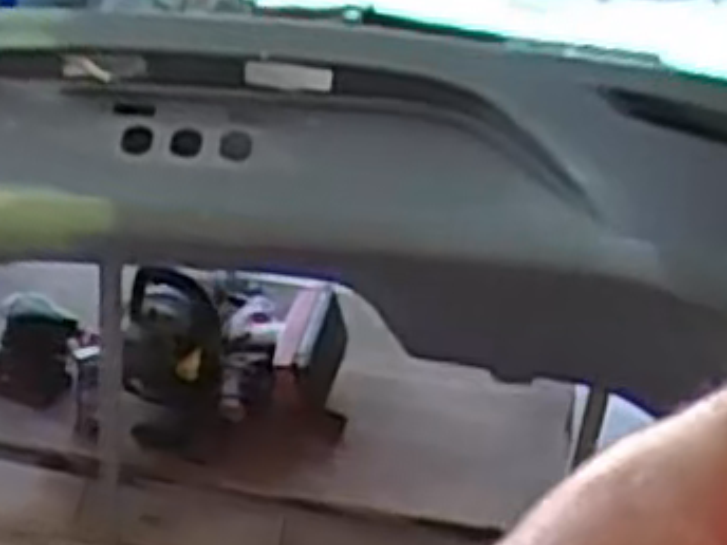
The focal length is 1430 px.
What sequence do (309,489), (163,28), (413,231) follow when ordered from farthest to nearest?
(309,489) > (163,28) > (413,231)

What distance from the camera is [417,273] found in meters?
1.559

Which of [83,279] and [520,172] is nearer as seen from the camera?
[520,172]

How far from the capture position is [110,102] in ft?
5.421

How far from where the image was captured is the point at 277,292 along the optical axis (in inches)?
82.32

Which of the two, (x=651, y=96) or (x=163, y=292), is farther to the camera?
(x=163, y=292)

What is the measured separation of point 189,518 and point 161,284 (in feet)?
1.065

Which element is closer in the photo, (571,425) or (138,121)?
(138,121)

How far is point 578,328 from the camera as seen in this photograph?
1638 mm

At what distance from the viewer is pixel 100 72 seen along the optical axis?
169.5 centimetres

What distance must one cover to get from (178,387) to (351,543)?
0.317 meters

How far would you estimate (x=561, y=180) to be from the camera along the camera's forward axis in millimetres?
1578

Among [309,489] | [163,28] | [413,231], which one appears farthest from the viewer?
[309,489]

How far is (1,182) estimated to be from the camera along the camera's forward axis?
5.182ft

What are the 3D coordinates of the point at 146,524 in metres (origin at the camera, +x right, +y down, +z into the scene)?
(-0.298, 0.349, 1.953)

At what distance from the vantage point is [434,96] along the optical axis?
172.5cm

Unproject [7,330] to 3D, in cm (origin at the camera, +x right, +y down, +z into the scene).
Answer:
(-49.7, 7.9, 196.7)

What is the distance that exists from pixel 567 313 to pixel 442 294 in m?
0.143

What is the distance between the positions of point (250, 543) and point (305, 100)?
0.615 meters

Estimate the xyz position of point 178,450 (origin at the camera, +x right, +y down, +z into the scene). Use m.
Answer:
(-0.246, 0.238, 1.900)

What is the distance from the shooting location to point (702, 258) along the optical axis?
5.296 ft

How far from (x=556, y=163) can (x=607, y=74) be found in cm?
19.5

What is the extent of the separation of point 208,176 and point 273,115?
5.45 inches
